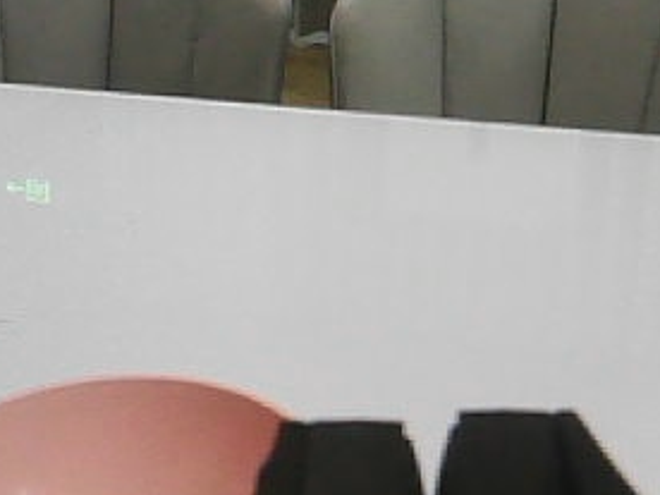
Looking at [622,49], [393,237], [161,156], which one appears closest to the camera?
[393,237]

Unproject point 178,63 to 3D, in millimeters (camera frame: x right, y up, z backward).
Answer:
(-181, 220, -1409)

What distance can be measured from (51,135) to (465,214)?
1.040 feet

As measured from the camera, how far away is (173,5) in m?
1.399

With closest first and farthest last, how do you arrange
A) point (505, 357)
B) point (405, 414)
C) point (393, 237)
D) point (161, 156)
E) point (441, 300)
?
point (405, 414)
point (505, 357)
point (441, 300)
point (393, 237)
point (161, 156)

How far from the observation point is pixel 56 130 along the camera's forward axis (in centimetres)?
87.3

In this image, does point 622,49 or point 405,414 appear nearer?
point 405,414

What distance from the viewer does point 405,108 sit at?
1.303m

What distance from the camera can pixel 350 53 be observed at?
1.258 metres

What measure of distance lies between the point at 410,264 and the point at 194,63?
0.783 metres

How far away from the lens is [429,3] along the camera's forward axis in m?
1.298

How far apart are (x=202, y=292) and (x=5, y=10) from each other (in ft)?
2.989

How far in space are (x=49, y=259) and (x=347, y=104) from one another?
2.165 feet

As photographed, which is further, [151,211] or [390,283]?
[151,211]

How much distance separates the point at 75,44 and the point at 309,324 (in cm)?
94.3

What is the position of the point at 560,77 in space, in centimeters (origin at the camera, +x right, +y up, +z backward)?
(26.4, 19.4, -132.4)

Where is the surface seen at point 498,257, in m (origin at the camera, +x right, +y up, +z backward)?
(0.097, -0.006, -0.676)

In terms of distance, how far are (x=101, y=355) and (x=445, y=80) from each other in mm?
833

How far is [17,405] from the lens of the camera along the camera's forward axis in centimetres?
42.2

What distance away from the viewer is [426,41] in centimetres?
130.3

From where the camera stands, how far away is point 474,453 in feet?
0.363

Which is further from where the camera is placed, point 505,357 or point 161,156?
point 161,156

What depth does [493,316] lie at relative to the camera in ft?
1.989
